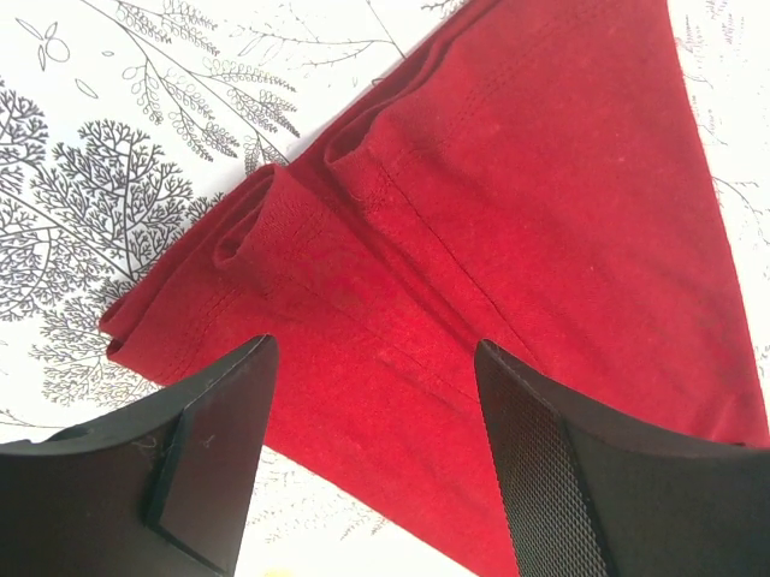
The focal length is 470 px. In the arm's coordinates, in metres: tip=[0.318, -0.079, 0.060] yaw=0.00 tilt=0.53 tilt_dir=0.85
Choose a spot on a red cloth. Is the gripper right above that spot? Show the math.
Red cloth: at (511, 195)
Spot straight below the gripper: (335, 293)
Gap right in the image ≈ 0.075 m
Gap up in the image ≈ 0.031 m
Image right, in the arm's axes = (cos(yaw), sin(yaw)) = (cos(0.00), sin(0.00)) = (1.000, 0.000)
Image up, in the arm's axes = (-sin(yaw), cos(yaw)) = (0.000, 1.000)
Move = gap right · image right + gap up · image up = 0.075 · (1.000, 0.000) + 0.031 · (0.000, 1.000) = (0.075, 0.031) m
New position = tip + move = (0.318, -0.079) + (0.075, 0.031) = (0.393, -0.048) m
Length of the move = √(0.075² + 0.031²) = 0.081 m
Lined up (within 0.02 m)? 0.081 ≥ 0.02, so no
